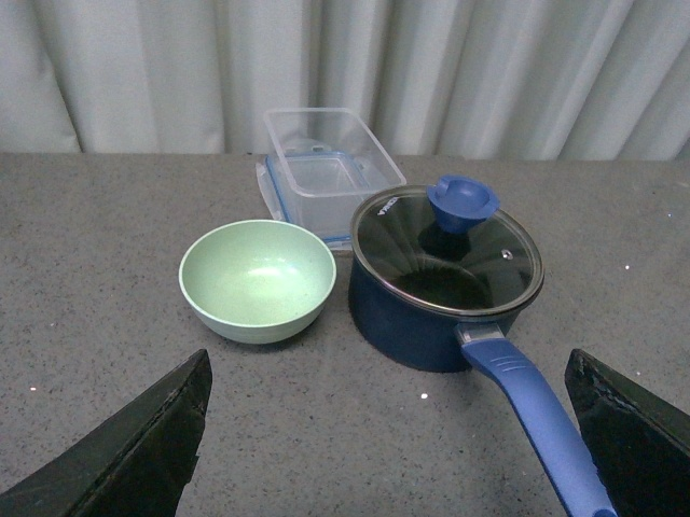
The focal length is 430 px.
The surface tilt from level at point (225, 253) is 66°.
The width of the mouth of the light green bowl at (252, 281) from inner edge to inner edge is 12.5 cm.
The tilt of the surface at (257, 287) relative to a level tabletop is 16°.
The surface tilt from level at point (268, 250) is 66°.
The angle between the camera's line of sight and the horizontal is 40°.
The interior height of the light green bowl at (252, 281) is 5.2 cm.
